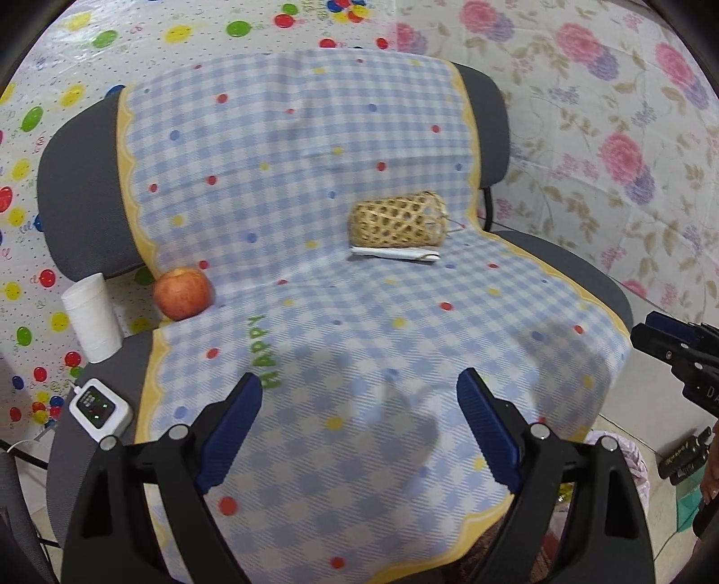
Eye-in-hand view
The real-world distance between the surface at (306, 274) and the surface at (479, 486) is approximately 0.35 m.
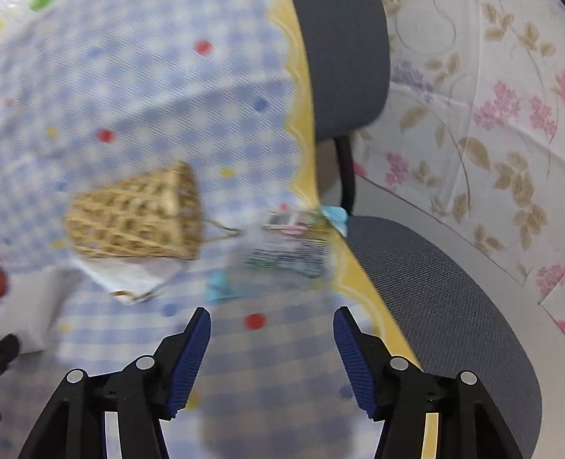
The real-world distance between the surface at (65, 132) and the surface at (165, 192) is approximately 0.15 m.
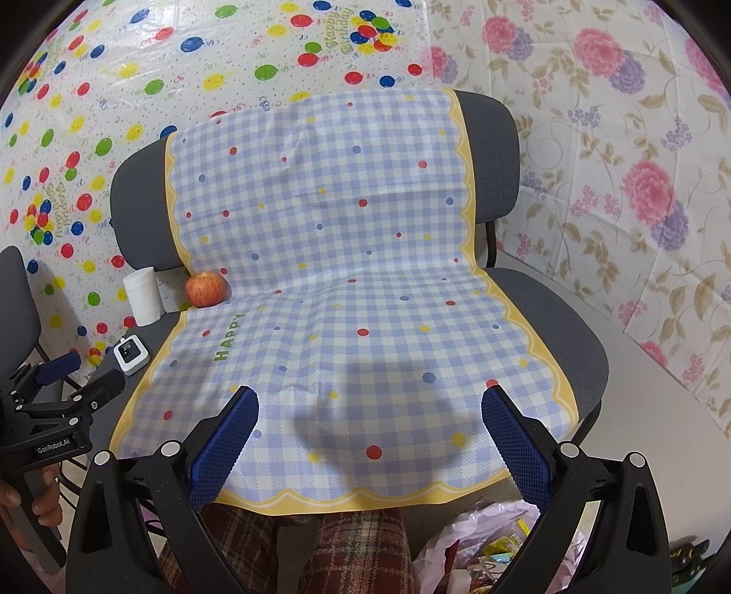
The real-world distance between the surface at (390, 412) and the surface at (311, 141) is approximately 0.44 m.
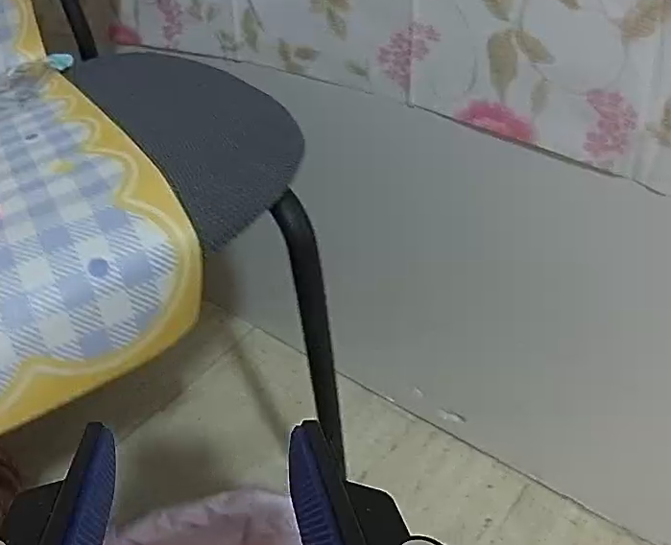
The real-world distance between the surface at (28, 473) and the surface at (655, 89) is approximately 0.80 m.
